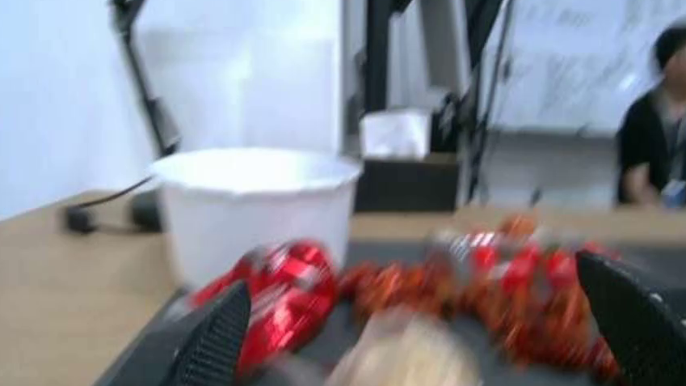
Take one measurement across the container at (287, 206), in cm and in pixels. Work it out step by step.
Physical span ≈ 20.2 cm
Endpoints: (165, 223), (353, 197)
Apparent span = √((353 − 165)² + (223 − 197)²) = 190 px
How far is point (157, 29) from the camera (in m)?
0.75
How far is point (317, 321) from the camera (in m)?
0.33
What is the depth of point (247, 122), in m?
0.79
